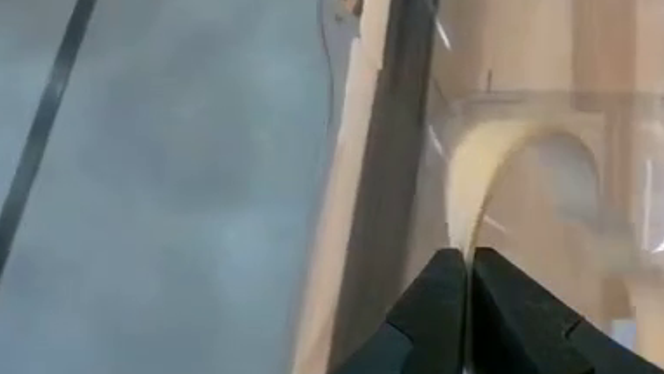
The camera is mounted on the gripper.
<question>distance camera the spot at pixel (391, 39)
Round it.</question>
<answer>It's about 26 cm away.</answer>
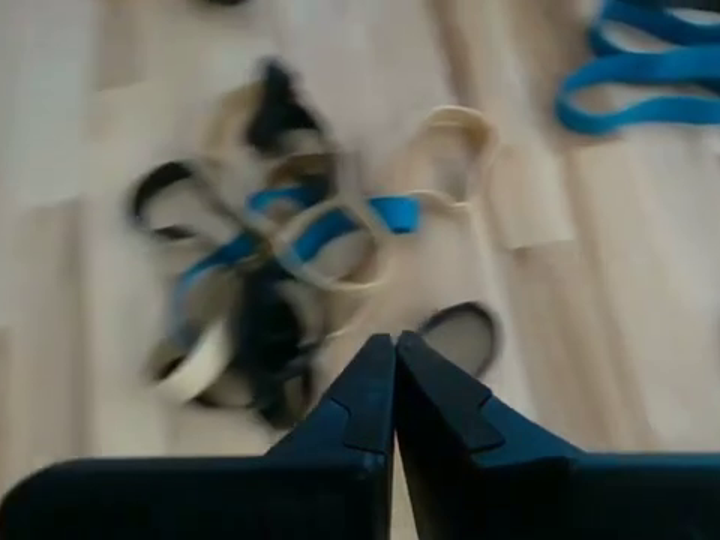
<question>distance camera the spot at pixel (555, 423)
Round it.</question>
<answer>It's about 24 cm away.</answer>
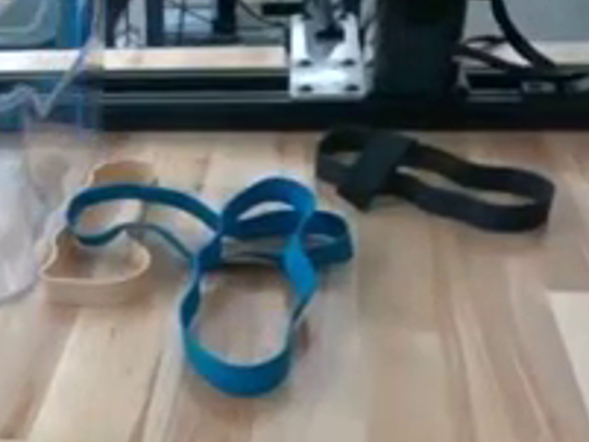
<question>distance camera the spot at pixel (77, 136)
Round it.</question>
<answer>It's about 60 cm away.</answer>
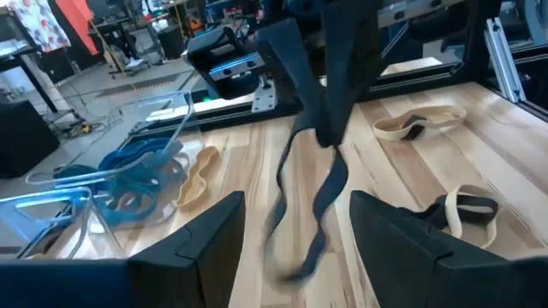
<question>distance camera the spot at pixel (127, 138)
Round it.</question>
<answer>It's about 62 cm away.</answer>
